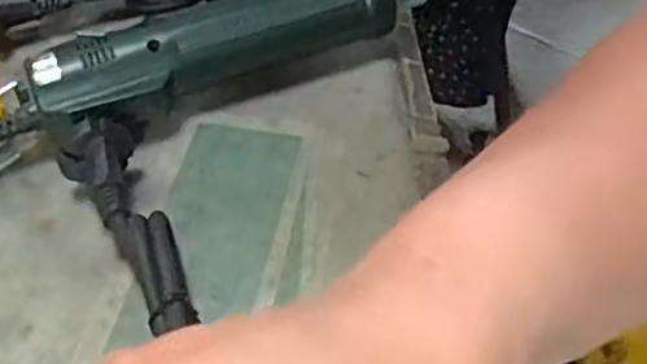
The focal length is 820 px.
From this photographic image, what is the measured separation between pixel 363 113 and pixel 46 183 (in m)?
0.153

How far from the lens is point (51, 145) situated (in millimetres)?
380

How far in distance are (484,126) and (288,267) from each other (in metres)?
1.259

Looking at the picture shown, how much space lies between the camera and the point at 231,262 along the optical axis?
13.35 inches

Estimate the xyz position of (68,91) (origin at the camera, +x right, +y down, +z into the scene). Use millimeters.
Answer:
(-116, -41, 364)

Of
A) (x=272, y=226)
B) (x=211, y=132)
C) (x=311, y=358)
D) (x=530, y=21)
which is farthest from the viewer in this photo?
(x=530, y=21)

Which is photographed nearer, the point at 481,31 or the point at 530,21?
the point at 481,31

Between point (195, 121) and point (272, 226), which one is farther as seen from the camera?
point (195, 121)

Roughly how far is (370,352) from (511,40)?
1648 mm

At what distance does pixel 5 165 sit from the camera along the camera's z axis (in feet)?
1.232

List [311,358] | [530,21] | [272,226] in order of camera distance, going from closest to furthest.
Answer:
[311,358] < [272,226] < [530,21]

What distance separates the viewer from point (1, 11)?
0.417 m

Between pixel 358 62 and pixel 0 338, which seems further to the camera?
pixel 358 62

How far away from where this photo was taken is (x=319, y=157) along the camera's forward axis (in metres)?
0.376

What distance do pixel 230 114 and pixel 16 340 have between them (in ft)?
0.474

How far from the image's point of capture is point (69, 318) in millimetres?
323

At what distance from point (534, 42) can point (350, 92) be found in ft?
4.631

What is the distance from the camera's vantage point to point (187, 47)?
0.381m

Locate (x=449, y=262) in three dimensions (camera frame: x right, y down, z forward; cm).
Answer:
(2.9, 1.8, 19.5)

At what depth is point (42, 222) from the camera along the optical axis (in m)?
0.354

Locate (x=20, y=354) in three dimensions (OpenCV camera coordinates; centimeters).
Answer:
(-11.7, 6.6, 31.3)

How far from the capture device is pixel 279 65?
1.326 ft
